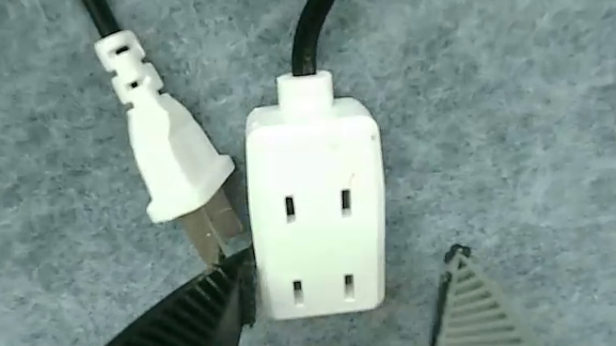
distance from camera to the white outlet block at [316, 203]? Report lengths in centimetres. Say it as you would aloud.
Ten centimetres
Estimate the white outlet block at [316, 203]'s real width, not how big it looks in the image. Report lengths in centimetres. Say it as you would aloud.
Three centimetres
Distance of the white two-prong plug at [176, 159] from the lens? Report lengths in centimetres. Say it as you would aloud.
Ten centimetres
